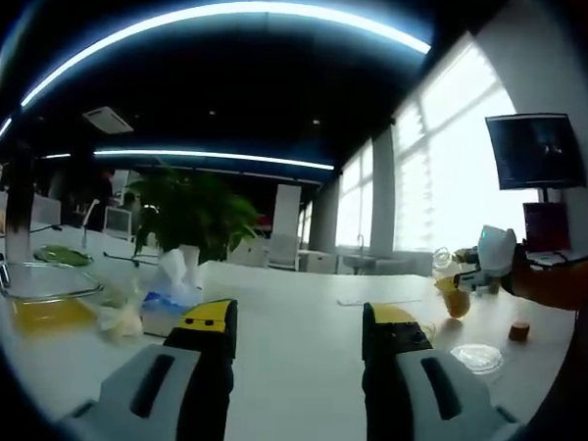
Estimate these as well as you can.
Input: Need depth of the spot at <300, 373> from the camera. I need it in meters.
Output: Roughly 0.209 m
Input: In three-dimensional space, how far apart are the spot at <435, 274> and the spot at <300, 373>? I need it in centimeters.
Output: Roughly 32.4 cm
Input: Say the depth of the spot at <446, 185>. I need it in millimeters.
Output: Roughly 1437 mm
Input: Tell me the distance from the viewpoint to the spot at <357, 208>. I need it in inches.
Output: Roughly 138.9 in
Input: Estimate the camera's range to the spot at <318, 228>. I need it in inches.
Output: Roughly 221.5 in
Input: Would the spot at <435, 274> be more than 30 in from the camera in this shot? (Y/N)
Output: N
